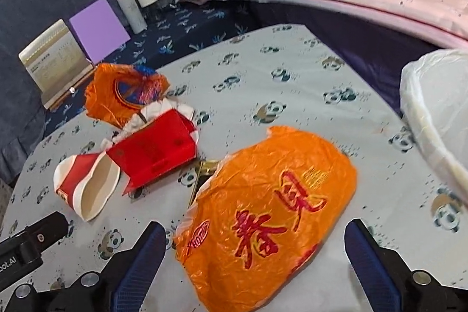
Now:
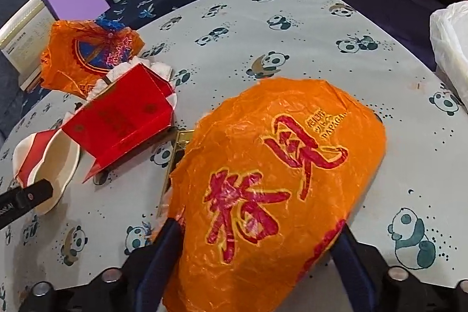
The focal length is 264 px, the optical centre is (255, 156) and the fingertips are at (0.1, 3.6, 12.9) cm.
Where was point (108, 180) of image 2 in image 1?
[142, 195]
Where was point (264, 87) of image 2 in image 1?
[273, 143]
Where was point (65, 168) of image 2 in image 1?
[107, 185]
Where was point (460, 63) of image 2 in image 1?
[417, 110]
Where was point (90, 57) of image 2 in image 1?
[126, 94]
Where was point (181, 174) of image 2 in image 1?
[205, 198]
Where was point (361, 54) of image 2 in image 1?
[342, 104]
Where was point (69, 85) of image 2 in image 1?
[108, 116]
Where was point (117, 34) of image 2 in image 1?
[150, 77]
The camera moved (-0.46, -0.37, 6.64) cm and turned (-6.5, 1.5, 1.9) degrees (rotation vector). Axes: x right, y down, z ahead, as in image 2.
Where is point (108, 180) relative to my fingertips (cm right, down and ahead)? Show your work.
Match in image 1: (142, 195)
Lens distortion: too large to triangulate
Estimated depth ≈ 19.0 cm
Right of the camera ≈ -12.0 cm
Down from the camera ≈ 2.0 cm
From the fingertips = (right, down, depth) - fingertips = (-12.0, 2.0, 19.0) - (0.1, 3.6, 12.9) = (-12.1, -1.6, 6.1) cm
Is that point where the fingertips would close? no
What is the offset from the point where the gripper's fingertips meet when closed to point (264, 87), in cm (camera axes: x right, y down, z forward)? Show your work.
Match in image 1: (273, 143)
Lens distortion: too large to triangulate
Estimated depth ≈ 12.3 cm
Right of the camera = (x - centre x) * depth / focal length = (264 - 255) * 12.3 / 264 = 0.4 cm
Down from the camera = (y - centre y) * depth / focal length = (87 - 156) * 12.3 / 264 = -3.2 cm
From the fingertips = (right, down, depth) - fingertips = (0.4, -3.2, 12.3) - (0.1, 3.6, 12.9) = (0.3, -6.8, -0.6) cm
Is that point where the fingertips would close? no
